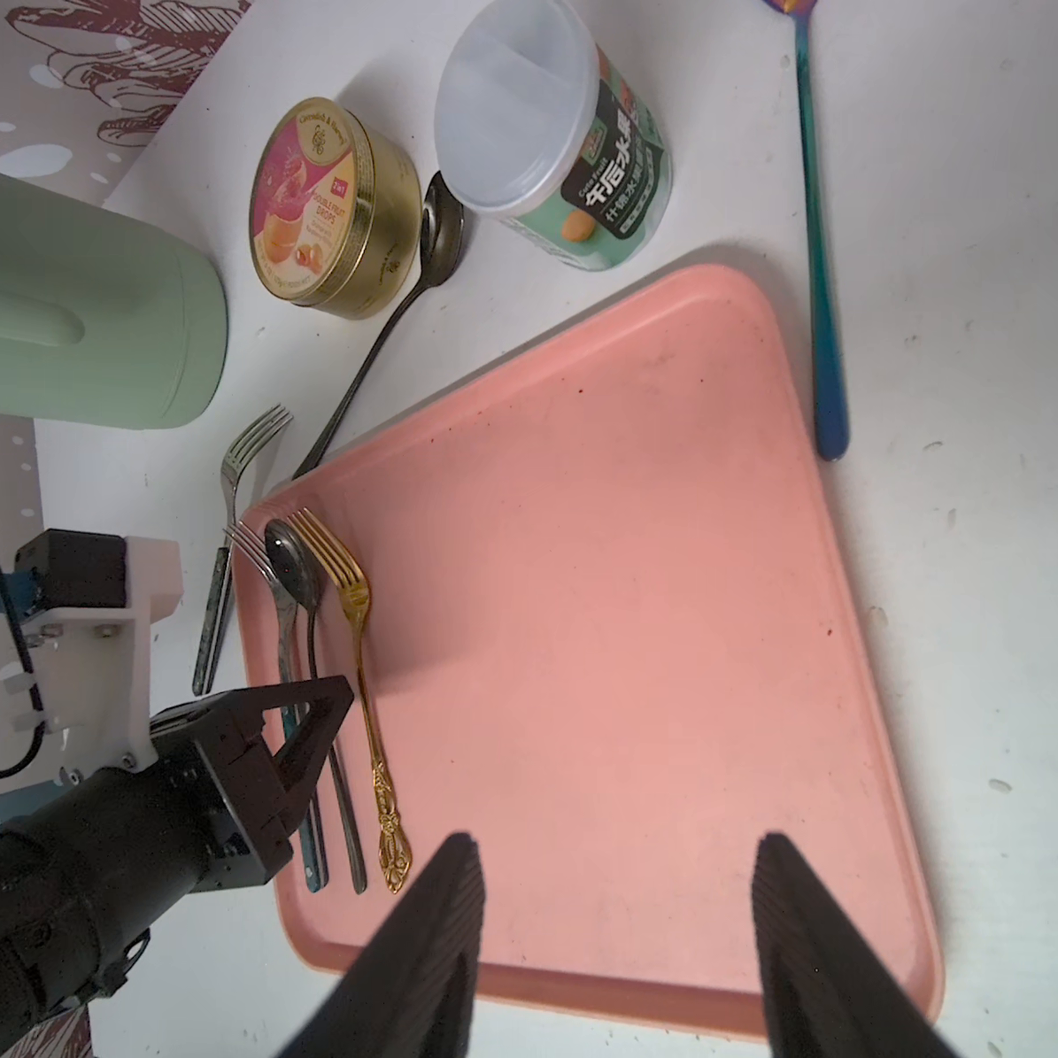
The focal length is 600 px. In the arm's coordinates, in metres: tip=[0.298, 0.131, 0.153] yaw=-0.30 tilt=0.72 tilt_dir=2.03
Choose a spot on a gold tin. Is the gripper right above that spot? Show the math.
Gold tin: pixel (322, 204)
Where the gripper would land: (819, 687)
Error right in the image ≈ -0.237 m
Error up in the image ≈ 0.212 m
Image right, in the arm's axes = (cos(yaw), sin(yaw)) = (cos(-0.30), sin(-0.30)) = (0.955, -0.296)
Image up, in the arm's axes = (-sin(yaw), cos(yaw)) = (0.296, 0.955)
Move = error right · image right + error up · image up = -0.237 · (0.955, -0.296) + 0.212 · (0.296, 0.955) = (-0.164, 0.273) m
Goal = tip + move = (0.298, 0.131) + (-0.164, 0.273) = (0.134, 0.404) m
Distance to move = √((-0.164)² + 0.273²) = 0.318 m
Lined up (within 0.02 m)? 0.318 ≥ 0.02, so no
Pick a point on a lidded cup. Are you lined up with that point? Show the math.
Lidded cup: pixel (552, 136)
Where the gripper would land: (819, 687)
Error right in the image ≈ -0.070 m
Error up in the image ≈ 0.175 m
Image right, in the arm's axes = (cos(yaw), sin(yaw)) = (cos(-0.30), sin(-0.30)) = (0.955, -0.296)
Image up, in the arm's axes = (-sin(yaw), cos(yaw)) = (0.296, 0.955)
Move = error right · image right + error up · image up = -0.070 · (0.955, -0.296) + 0.175 · (0.296, 0.955) = (-0.015, 0.188) m
Goal = tip + move = (0.298, 0.131) + (-0.015, 0.188) = (0.283, 0.319) m
Distance to move = √((-0.015)² + 0.188²) = 0.189 m
Lined up (within 0.02 m)? 0.189 ≥ 0.02, so no
